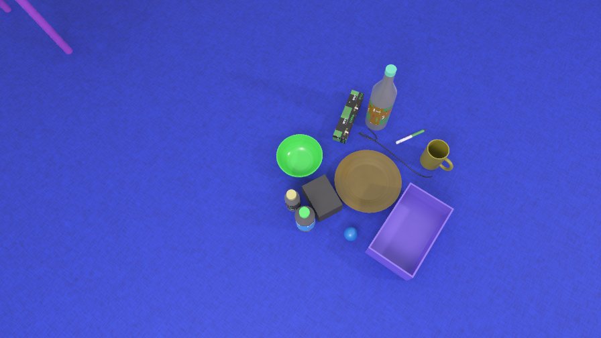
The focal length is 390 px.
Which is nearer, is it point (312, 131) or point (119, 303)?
point (119, 303)

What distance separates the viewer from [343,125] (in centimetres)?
130.6

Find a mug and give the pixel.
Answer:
(438, 152)

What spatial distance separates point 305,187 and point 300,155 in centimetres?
15.1

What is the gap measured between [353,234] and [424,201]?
0.824 ft

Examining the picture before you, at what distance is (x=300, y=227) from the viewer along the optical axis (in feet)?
3.842

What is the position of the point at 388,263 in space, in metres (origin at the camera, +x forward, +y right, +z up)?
(1.108, 0.253, -0.270)

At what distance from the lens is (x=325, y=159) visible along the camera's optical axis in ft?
4.280

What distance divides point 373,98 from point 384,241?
1.446ft

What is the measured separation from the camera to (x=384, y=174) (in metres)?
1.272

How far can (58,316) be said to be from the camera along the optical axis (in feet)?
3.805

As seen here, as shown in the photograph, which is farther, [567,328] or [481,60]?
[481,60]

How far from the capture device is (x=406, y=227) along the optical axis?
1207 mm

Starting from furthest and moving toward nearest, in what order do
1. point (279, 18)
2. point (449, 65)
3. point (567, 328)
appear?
point (279, 18) → point (449, 65) → point (567, 328)

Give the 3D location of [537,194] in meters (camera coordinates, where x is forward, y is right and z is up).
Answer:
(1.229, 0.754, -0.082)

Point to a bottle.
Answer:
[381, 100]

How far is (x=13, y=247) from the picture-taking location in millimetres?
1243

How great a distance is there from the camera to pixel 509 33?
1457 mm

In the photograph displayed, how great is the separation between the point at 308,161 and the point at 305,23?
23.12 inches
